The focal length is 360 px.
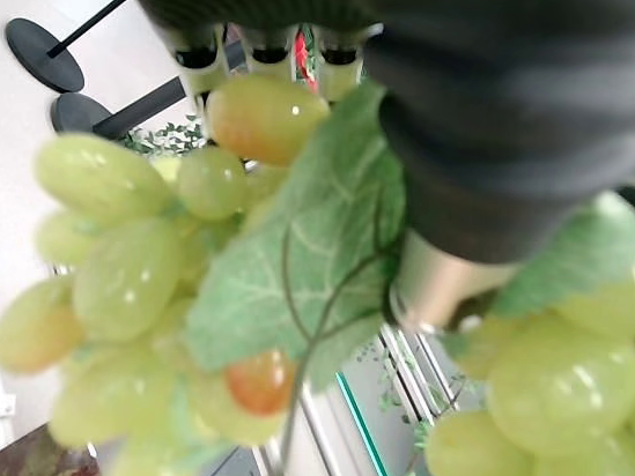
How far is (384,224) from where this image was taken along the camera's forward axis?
8.7 cm

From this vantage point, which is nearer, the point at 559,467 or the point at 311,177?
the point at 559,467

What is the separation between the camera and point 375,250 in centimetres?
8.9

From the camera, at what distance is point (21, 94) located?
1.11 metres

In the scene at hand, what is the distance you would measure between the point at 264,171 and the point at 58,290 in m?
0.07

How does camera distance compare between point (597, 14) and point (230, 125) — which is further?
point (230, 125)

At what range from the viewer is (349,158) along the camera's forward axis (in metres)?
0.09

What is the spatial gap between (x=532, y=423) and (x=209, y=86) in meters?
0.14

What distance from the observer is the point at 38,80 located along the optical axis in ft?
3.85

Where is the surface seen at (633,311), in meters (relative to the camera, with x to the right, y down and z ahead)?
(0.055, 0.013, 0.062)

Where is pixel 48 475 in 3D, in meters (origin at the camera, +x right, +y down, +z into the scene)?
(-0.253, 0.224, 0.337)

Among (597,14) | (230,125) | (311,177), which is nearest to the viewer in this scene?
(597,14)

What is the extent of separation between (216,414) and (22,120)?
52.85 inches

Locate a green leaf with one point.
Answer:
[290,259]

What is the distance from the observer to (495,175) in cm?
5.6

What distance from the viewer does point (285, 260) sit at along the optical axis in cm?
8.9

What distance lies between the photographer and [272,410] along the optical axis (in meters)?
0.09
